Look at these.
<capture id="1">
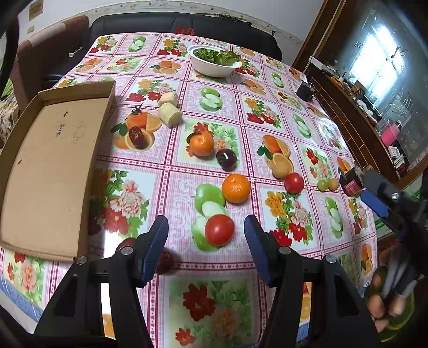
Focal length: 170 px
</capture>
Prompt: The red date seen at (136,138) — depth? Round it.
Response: 21 centimeters

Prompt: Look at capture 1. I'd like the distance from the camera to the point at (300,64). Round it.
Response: 117 centimeters

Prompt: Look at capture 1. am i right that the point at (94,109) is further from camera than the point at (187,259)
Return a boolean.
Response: true

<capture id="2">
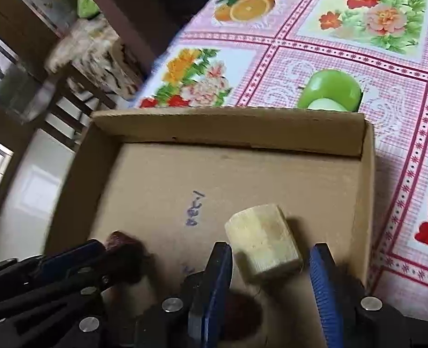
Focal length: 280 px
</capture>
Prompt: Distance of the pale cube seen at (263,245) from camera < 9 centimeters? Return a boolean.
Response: false

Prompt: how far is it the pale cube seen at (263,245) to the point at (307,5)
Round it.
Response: 21 centimeters

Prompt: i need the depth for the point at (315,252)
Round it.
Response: 11 centimeters

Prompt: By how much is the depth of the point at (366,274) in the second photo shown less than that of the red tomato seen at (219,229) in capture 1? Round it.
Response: 7 centimeters

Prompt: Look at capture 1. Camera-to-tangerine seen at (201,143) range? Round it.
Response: 22 centimeters

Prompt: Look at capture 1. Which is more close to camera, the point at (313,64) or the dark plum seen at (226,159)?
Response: the dark plum seen at (226,159)

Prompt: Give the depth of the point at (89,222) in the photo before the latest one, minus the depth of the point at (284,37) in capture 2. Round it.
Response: -5 centimeters

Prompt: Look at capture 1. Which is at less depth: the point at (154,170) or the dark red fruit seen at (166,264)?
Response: the dark red fruit seen at (166,264)

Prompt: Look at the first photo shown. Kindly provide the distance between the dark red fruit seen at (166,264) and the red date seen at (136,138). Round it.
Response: 16 centimeters

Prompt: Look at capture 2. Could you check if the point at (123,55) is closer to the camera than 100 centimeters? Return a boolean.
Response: false

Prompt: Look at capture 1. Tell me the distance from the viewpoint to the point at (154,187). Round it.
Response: 20 centimeters

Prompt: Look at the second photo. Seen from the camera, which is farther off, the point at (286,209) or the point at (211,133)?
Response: the point at (211,133)

